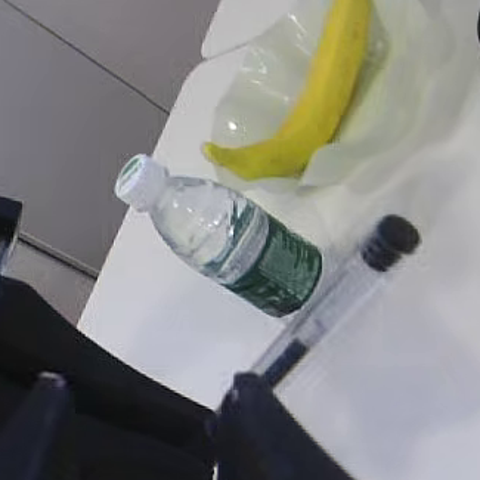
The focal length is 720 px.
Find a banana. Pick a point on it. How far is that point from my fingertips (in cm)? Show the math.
Where the fingertips would meet: at (142, 395), depth: about 12.1 cm
Banana: at (322, 81), depth: about 59.4 cm
Ahead = object depth - fingertip depth = 59.4 - 12.1 = 47.3 cm
Right of the fingertips: about 14.3 cm
Down from the fingertips: about -15.8 cm
Total distance = sqrt(ahead^2 + right^2 + down^2) = sqrt(47.3^2 + 14.3^2 + (-15.8)^2) = 51.9 cm
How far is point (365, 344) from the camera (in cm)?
47.8
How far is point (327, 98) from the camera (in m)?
0.590
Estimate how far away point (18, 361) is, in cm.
19.2
